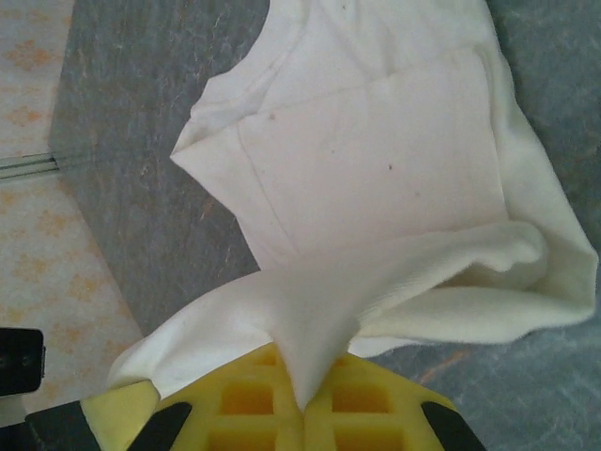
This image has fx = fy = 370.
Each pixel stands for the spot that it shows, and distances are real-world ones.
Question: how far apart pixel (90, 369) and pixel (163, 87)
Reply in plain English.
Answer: Estimated: 54.9 cm.

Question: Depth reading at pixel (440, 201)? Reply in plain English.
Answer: It's about 21.8 cm away.

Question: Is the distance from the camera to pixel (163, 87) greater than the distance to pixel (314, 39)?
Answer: Yes

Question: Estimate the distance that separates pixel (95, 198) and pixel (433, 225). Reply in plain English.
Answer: Around 56.4 cm, point to point.

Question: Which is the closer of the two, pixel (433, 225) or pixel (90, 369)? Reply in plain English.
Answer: Pixel (433, 225), it seems.

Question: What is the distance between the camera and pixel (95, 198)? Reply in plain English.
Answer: The camera is 59.7 cm from pixel (95, 198).

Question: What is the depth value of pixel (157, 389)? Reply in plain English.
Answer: About 22.3 cm from the camera.

